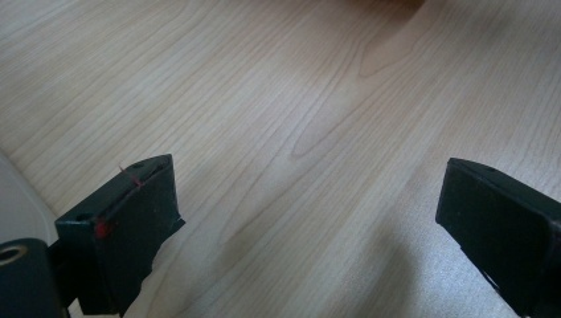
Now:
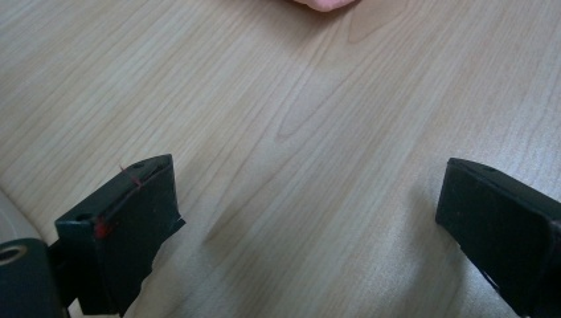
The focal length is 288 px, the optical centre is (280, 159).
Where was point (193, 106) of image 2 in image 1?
[214, 120]
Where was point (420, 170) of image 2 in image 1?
[416, 197]
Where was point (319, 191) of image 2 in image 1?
[326, 208]
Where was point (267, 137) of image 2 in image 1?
[282, 155]
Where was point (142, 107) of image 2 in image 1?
[165, 117]
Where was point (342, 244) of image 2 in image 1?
[344, 257]
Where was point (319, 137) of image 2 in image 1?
[329, 159]
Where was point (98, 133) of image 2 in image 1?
[122, 136]
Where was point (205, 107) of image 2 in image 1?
[225, 122]
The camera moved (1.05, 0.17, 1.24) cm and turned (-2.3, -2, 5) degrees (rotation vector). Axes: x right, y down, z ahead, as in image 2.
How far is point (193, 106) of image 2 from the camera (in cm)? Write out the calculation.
Same point in image 1: (214, 120)
Lens distortion: small
Without the rotation = (214, 120) rotated by (2.3, 2, -5) degrees = (221, 114)
Parallax in x = 221 - 193 = 28 px
Pixels from centre = 221 - 280 = -59 px
Depth = (focal length * move right - pixels from centre * move ahead) / parallax = (288 * 1.05 - (-59) * 1.24) / 28 = (302.4 - (-73.16)) / 28 = 375.56 / 28 = 13.4 cm
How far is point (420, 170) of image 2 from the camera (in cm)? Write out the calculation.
Same point in image 1: (416, 197)
Lens distortion: small
Without the rotation = (416, 197) rotated by (2.3, 2, -5) degrees = (430, 173)
Parallax in x = 430 - 420 = 10 px
Pixels from centre = 430 - 280 = 150 px
Depth = (focal length * move right - pixels from centre * move ahead) / parallax = (288 * 1.05 - 150 * 1.24) / 10 = (302.4 - 186) / 10 = 116.4 / 10 = 11.6 cm
